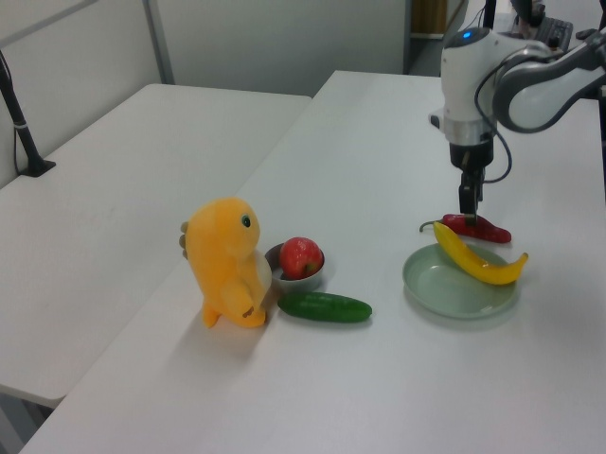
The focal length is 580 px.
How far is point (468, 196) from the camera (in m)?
1.02
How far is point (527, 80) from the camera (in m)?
0.82
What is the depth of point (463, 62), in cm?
90.0
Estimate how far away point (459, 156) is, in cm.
101.4
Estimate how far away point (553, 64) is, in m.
0.82
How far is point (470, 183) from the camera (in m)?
1.02
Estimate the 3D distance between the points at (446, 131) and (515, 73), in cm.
18.3
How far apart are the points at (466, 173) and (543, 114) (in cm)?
21.2
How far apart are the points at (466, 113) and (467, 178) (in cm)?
13.3
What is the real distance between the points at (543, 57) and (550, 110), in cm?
9.8
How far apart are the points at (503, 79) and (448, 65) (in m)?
0.10
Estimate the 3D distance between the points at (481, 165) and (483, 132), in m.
0.07
